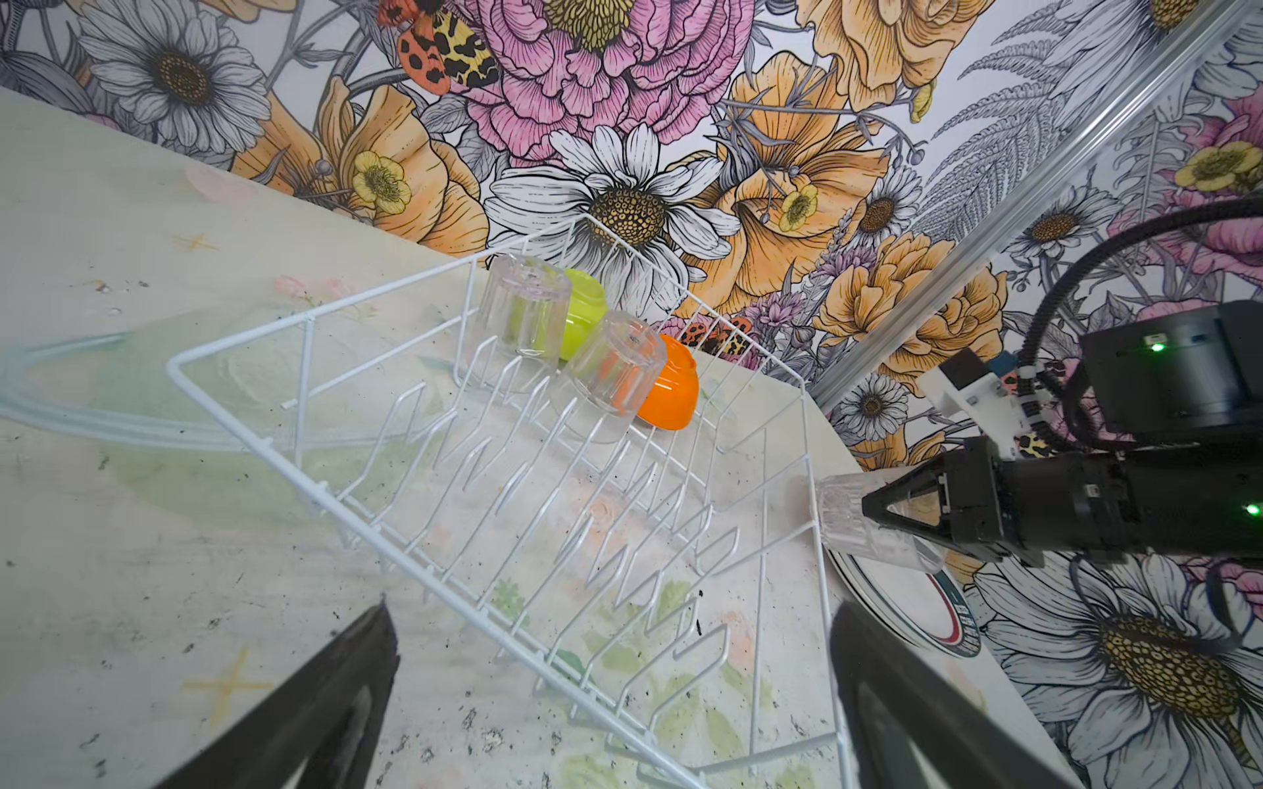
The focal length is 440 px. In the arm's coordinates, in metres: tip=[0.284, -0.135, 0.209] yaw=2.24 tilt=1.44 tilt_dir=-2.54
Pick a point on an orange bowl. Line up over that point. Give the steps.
Orange bowl: at (668, 406)
Where the gripper would land: below the image
Offset right in the image: about 0.147 m
Offset up in the image: about 0.320 m
Image right, in the arm's axes = (cos(yaw), sin(yaw)) = (cos(2.24), sin(2.24)) = (-0.620, 0.784)
Image up, in the arm's axes = (-sin(yaw), cos(yaw)) = (-0.784, -0.620)
Move = offset right * image right + offset up * image up = 0.147 * (-0.620, 0.784) + 0.320 * (-0.784, -0.620) = (-0.342, -0.083) m
Goal = tip + move = (0.284, -0.135) + (-0.342, -0.083) = (-0.058, -0.218) m
Length of the move = sqrt((-0.342)^2 + (-0.083)^2) = 0.352 m
Lined up to begin with (within 0.02 m)? 0.352 >= 0.02, so no
